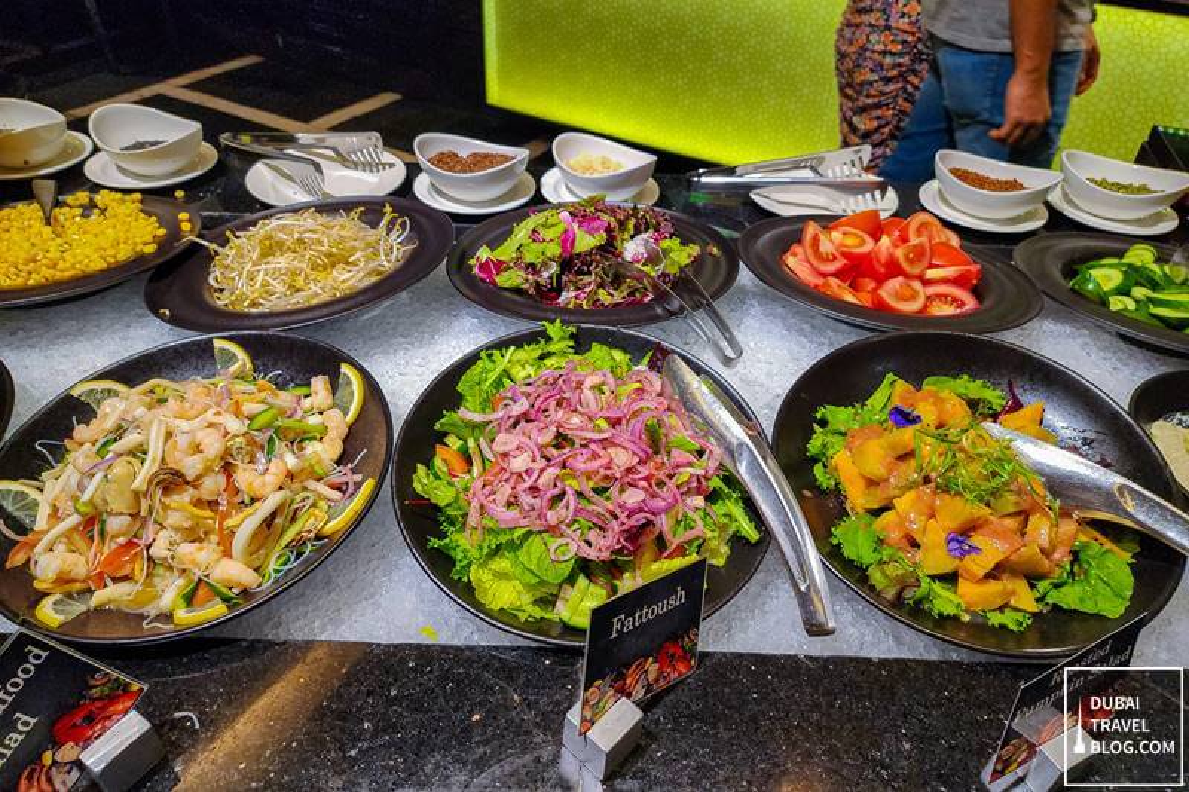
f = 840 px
Measure longest side of the metal serving tong at (x=760, y=486). Report lengths in inches. Round it. Answer in JSON.
Answer:
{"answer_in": 9}
Work out which of the black oval plate at (x=1061, y=416) and the spice in bowl at (x=468, y=161) is closer to the camera. Answer in JSON.
Answer:
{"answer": "black oval plate"}
In the real world, how long is the small white bowl at (x=992, y=198) (inches)? Round it. Answer in JSON.
Answer:
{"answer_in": 5}
The small white bowl at (x=992, y=198) or the metal serving tong at (x=760, y=486), farther from camera? Answer in JSON.
Answer:
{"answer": "small white bowl"}
What size is the black oval plate at (x=1061, y=416) along its longest edge (inches)? Round it. Answer in JSON.
Answer:
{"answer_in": 14}
How long is the spice in bowl at (x=468, y=161) in actual size (inches)? Round it. Answer in JSON.
Answer:
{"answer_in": 4}
